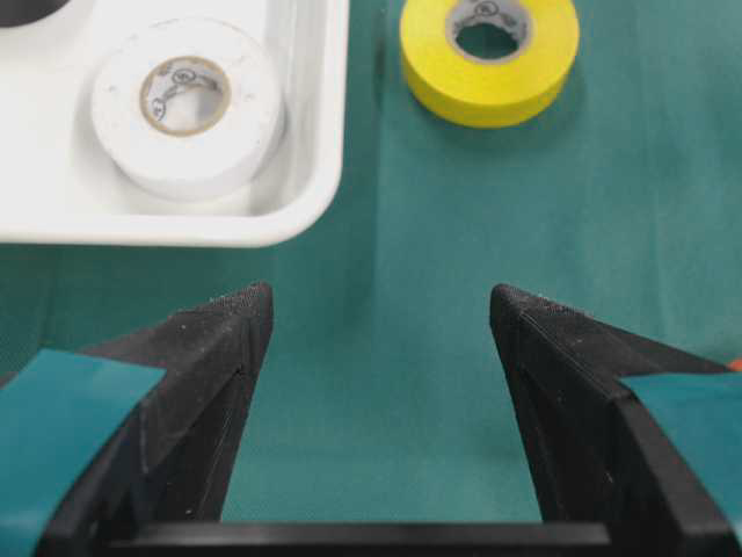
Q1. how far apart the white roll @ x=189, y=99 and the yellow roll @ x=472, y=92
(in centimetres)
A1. 11.1

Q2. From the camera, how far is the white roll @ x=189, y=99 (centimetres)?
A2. 29.2

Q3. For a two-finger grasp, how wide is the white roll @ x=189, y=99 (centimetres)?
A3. 7.2

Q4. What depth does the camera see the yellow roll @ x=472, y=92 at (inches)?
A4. 10.7

